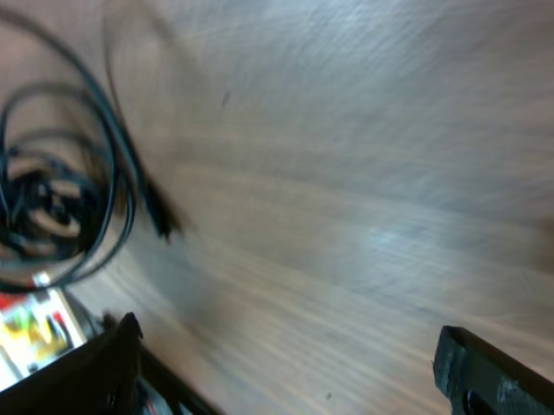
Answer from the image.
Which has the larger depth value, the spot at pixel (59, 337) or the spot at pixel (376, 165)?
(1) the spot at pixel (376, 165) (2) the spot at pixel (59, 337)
2

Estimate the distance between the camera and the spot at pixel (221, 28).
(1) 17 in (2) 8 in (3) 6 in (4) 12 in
3

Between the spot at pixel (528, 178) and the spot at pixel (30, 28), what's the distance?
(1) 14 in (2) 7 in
1

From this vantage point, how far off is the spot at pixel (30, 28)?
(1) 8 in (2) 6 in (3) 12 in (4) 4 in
3

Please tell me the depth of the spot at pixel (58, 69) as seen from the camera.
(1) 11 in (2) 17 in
1

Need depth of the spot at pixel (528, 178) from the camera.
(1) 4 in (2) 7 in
1

